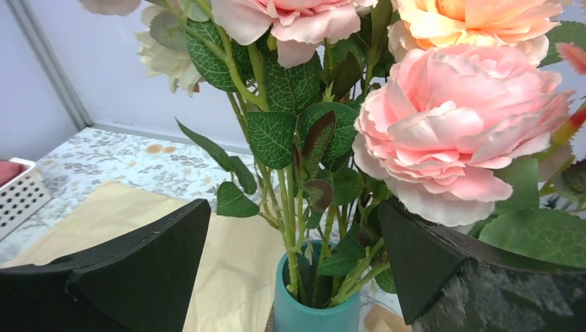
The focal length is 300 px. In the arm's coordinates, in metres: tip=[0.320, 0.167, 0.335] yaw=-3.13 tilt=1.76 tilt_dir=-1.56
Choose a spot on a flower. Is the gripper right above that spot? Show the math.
Flower: at (466, 111)
Spot straight below the gripper: (296, 315)
Error right in the picture: about 0.056 m
Error up in the picture: about -0.019 m (as if seen from straight overhead; perspective puts the point's pixel above the landing spot)
Picture right, in the arm's axes = (cos(yaw), sin(yaw)) = (cos(-3.13), sin(-3.13)) = (-1.000, -0.012)
Picture up, in the arm's axes = (-sin(yaw), cos(yaw)) = (0.012, -1.000)
Move = error right * picture right + error up * picture up = 0.056 * (-1.000, -0.012) + (-0.019) * (0.012, -1.000) = (-0.056, 0.018) m
New position = tip + move = (0.320, 0.167) + (-0.056, 0.018) = (0.264, 0.185) m
Length of the move = sqrt((-0.056)^2 + 0.018^2) = 0.059 m
Lined up (within 0.02 m)? 0.059 >= 0.02, so no
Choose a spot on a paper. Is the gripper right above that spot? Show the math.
Paper: at (233, 297)
Spot straight below the gripper: (296, 315)
Error right in the picture: about -0.077 m
Error up in the picture: about 0.076 m
Picture right, in the arm's axes = (cos(yaw), sin(yaw)) = (cos(-3.13), sin(-3.13)) = (-1.000, -0.012)
Picture up, in the arm's axes = (-sin(yaw), cos(yaw)) = (0.012, -1.000)
Move = error right * picture right + error up * picture up = -0.077 * (-1.000, -0.012) + 0.076 * (0.012, -1.000) = (0.078, -0.075) m
New position = tip + move = (0.320, 0.167) + (0.078, -0.075) = (0.398, 0.092) m
Length of the move = sqrt(0.078^2 + (-0.075)^2) = 0.108 m
Lined up (within 0.02 m)? 0.108 >= 0.02, so no
